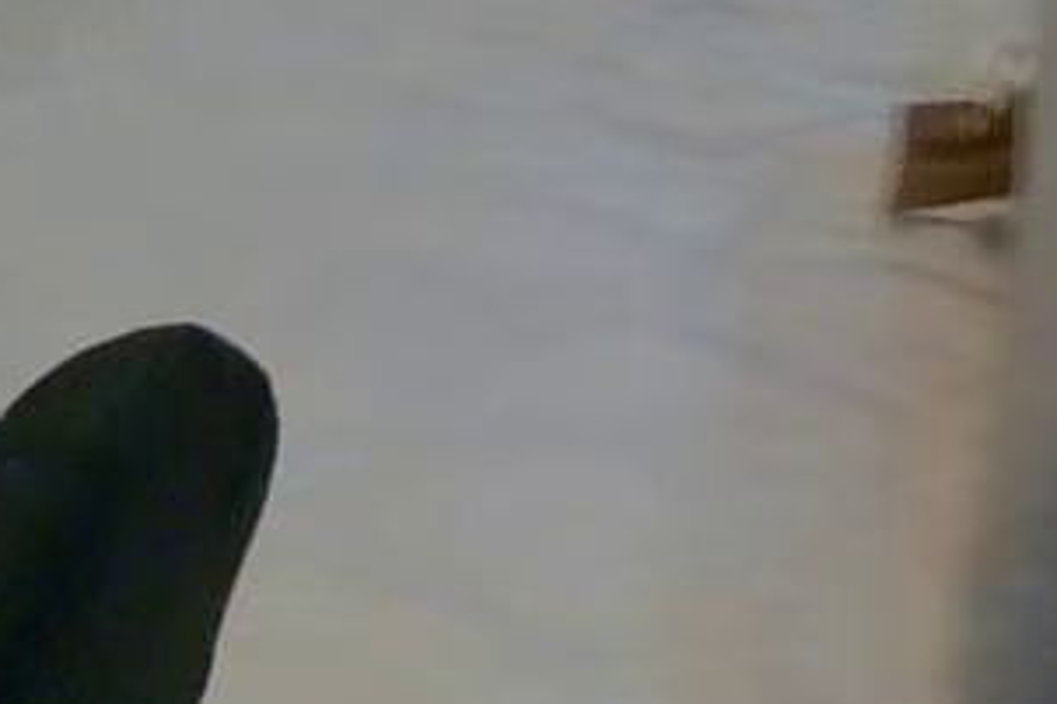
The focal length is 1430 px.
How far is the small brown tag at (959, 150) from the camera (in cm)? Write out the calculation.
Real size ≈ 3.5 cm
Edge pixels: (959, 96), (959, 215)
Size in pixels = 215 - 96 = 119 px
Distance from the camera = focal length · real size / size in pixels = 1430 · 3.5 / 119 = 42.1 cm
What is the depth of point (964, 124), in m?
0.412
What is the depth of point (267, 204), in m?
0.480
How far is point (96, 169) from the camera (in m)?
0.515
